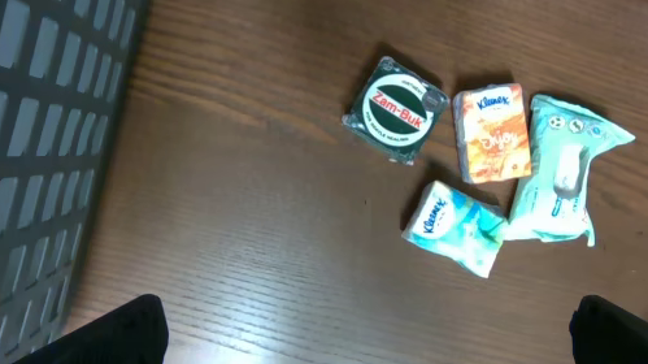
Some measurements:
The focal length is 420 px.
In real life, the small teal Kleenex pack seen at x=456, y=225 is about 2.8 inches long.
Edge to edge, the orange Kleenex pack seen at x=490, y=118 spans 2.1 inches.
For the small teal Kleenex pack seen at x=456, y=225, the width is 1.9 inches.
